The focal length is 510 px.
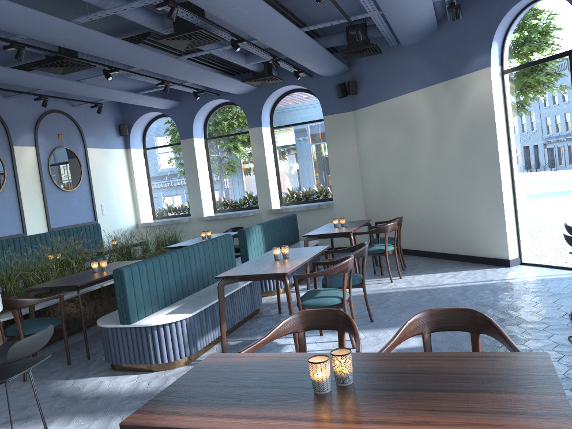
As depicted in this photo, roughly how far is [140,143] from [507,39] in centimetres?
812

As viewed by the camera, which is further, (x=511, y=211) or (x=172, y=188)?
(x=172, y=188)

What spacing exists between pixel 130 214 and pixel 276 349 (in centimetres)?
758

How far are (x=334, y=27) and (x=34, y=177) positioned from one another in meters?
5.78

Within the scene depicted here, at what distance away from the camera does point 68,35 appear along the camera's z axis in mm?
5581

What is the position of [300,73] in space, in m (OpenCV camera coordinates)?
(0.26, -2.50, 9.07)

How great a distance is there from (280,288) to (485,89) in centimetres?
384

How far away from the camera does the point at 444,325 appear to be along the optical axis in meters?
2.55

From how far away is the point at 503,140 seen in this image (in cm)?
683

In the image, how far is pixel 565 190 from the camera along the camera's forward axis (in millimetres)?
6230

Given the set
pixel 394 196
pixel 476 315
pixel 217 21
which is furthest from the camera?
pixel 394 196

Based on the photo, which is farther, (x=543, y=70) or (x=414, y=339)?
(x=543, y=70)

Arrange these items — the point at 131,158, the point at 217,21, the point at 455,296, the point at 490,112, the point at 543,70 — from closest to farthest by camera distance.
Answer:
the point at 455,296 → the point at 543,70 → the point at 490,112 → the point at 217,21 → the point at 131,158

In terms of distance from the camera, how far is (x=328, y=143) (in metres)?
9.94

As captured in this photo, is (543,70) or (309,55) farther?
(309,55)

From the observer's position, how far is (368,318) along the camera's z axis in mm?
5345

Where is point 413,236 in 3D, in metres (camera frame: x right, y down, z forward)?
(2.15, 0.36, 8.63)

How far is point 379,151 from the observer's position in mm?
9146

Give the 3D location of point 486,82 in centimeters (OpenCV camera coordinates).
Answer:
(268, -176, 681)

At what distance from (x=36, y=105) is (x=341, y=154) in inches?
222

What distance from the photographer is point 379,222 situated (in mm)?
7985

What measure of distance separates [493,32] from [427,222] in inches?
119

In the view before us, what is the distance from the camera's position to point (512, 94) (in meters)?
6.72
